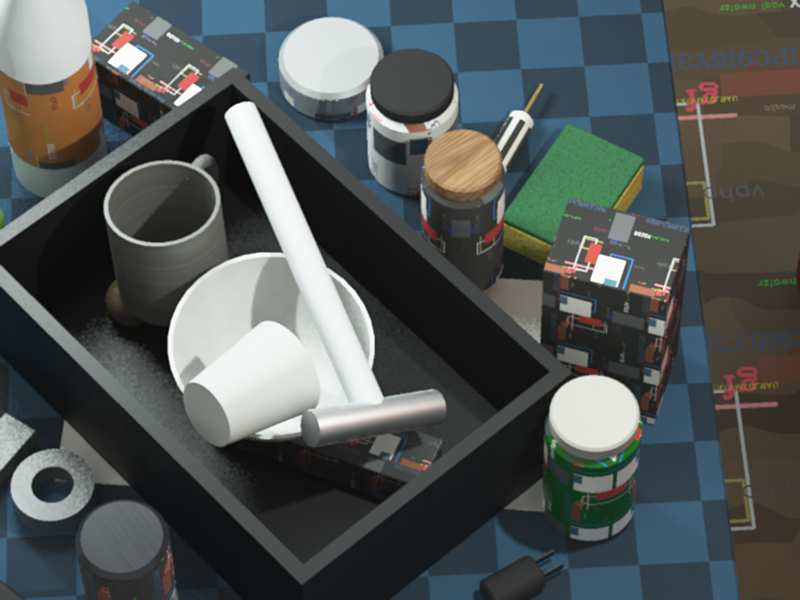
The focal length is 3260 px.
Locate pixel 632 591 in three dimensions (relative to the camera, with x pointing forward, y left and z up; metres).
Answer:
(2.404, -0.171, -0.215)

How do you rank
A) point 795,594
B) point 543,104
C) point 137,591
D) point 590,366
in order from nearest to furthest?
1. point 137,591
2. point 590,366
3. point 543,104
4. point 795,594

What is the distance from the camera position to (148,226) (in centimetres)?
251.1

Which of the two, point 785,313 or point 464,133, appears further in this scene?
point 785,313

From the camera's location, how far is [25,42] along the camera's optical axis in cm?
244.8

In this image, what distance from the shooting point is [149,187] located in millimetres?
2481

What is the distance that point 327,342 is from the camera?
2390 mm

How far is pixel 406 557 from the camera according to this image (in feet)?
7.783

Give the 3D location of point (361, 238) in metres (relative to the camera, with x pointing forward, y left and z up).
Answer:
(2.498, 0.029, 0.047)

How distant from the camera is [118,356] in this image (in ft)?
8.264

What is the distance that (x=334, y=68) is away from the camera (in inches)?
103.71

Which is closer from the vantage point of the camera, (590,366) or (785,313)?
(590,366)

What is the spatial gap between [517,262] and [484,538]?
251 millimetres

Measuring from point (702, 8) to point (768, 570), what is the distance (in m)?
0.692

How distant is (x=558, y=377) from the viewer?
2365 mm

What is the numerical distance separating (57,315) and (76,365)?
0.164 metres

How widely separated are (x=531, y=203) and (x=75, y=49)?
376 millimetres

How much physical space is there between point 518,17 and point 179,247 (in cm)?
43.8

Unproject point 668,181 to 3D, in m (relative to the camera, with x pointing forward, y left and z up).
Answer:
(2.611, -0.215, 0.095)

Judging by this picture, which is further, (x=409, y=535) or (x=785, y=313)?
(x=785, y=313)

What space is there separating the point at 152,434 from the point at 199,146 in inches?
11.71

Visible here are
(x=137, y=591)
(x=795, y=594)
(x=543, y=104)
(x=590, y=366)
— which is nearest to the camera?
(x=137, y=591)

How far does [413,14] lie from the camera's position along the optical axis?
2.709 m
